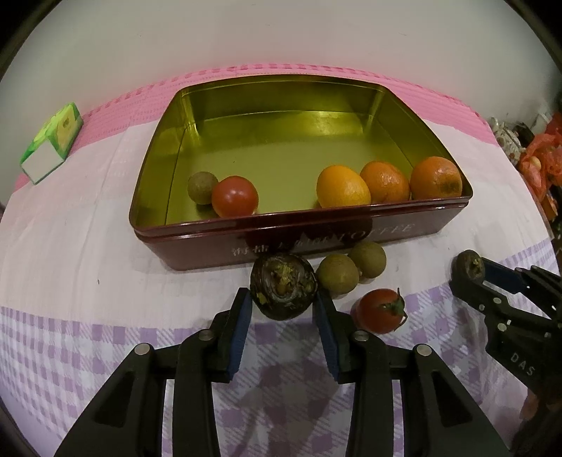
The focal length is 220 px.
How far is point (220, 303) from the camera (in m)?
0.126
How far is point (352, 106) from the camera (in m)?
0.221
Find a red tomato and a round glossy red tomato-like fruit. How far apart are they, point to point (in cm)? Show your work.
Red tomato: pixel (379, 313), depth ≈ 10.3 cm
Round glossy red tomato-like fruit: pixel (235, 195), depth ≈ 13.2 cm
Difference in the image plane ≈ 10.6 cm
Depth difference = 13.2 − 10.3 = 2.9 cm
Distance = √(difference in the image plane² + depth difference²) = √(10.6² + 2.9²) = 11.0 cm
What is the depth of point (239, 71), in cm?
28.7
